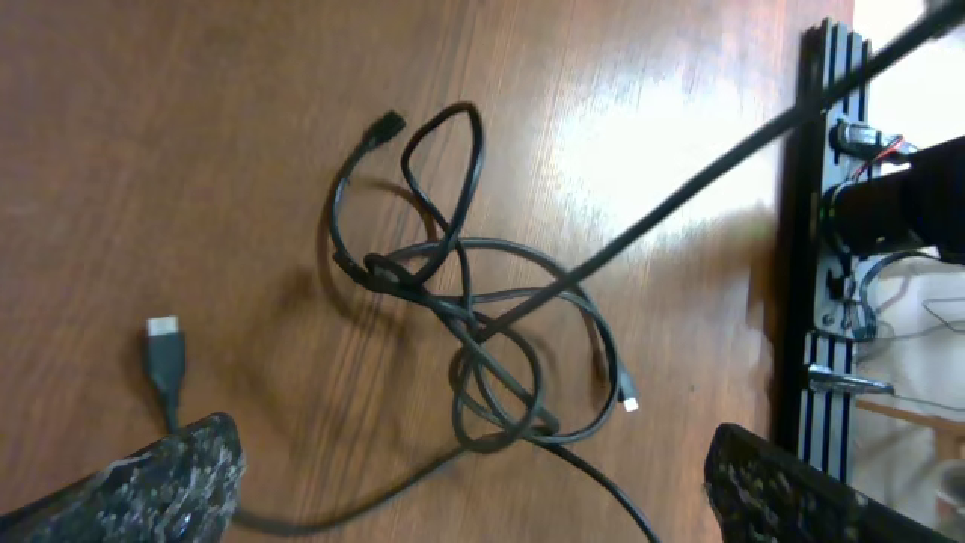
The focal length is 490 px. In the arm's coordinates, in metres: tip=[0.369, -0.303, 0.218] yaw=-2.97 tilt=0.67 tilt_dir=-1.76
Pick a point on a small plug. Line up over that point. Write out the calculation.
Small plug: pixel (166, 355)
Going straight down, the gripper lands at: (381, 381)
Gap right in the image ≈ -0.121 m
Gap up in the image ≈ 0.015 m
Image right, in the arm's axes = (cos(yaw), sin(yaw)) = (cos(-2.97), sin(-2.97)) = (-0.985, -0.171)
Image up, in the arm's axes = (-sin(yaw), cos(yaw)) = (0.171, -0.985)
Move = gap right * image right + gap up * image up = -0.121 * (-0.985, -0.171) + 0.015 * (0.171, -0.985) = (0.122, 0.006) m
New position = tip + move = (0.369, -0.303) + (0.122, 0.006) = (0.491, -0.297) m
Distance to move = sqrt(0.122^2 + 0.006^2) = 0.122 m
Lined up already (within 0.02 m)? 0.122 >= 0.02, so no
